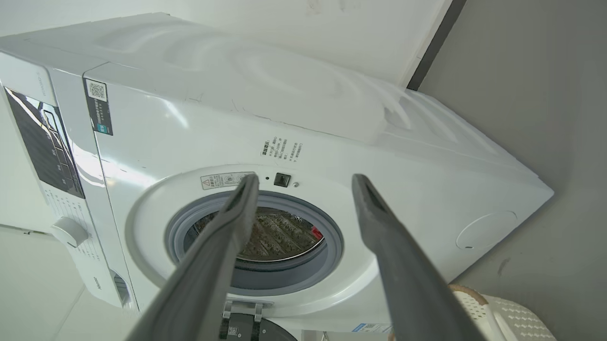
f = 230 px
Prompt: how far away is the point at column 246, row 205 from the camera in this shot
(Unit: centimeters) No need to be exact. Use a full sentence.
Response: The distance between the lens and the point at column 246, row 205 is 9 cm.

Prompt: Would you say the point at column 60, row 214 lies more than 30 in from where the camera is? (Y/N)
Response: N

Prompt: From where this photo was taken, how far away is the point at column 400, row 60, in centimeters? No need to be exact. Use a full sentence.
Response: Along the camera's viewing axis, the point at column 400, row 60 is 80 cm out.

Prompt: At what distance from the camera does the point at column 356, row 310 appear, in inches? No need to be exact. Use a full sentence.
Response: Relative to the camera, the point at column 356, row 310 sits at a depth of 23 in.

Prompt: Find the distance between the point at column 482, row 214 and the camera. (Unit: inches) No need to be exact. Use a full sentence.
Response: Looking through the camera, the point at column 482, row 214 is about 16 in away.

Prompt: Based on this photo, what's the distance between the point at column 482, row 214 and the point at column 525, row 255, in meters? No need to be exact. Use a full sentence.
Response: distance from the point at column 482, row 214 to the point at column 525, row 255 is roughly 0.14 m

